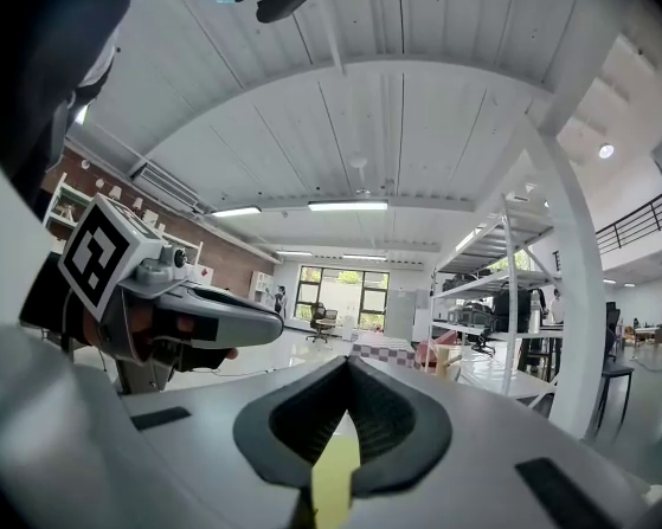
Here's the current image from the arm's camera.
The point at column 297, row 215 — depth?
About 3.80 meters.
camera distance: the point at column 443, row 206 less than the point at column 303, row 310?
Yep.
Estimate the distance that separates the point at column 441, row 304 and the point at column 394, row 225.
About 3.31 meters.
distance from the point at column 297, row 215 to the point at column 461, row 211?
About 3.09 meters.
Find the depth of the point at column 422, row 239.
About 3.88 meters.
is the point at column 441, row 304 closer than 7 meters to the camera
Yep.
